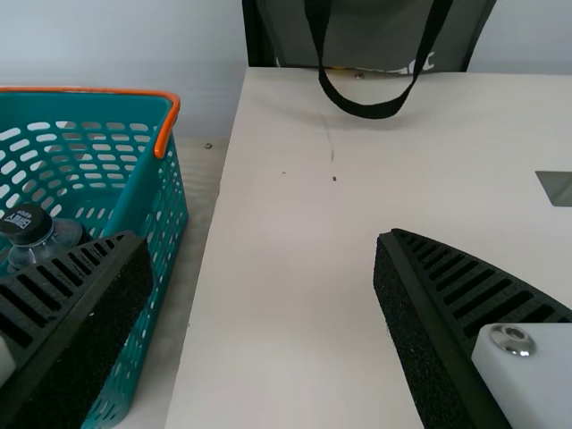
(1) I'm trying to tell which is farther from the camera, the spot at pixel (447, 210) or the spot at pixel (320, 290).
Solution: The spot at pixel (447, 210)
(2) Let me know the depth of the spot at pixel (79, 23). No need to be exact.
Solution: About 0.66 metres
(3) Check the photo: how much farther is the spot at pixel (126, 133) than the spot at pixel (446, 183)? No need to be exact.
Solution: About 0.08 metres
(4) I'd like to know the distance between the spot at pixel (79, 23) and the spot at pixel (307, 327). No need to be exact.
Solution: About 0.72 metres
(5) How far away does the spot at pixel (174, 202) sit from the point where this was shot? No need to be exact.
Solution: About 0.45 metres
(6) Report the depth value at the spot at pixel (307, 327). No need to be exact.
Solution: About 0.29 metres
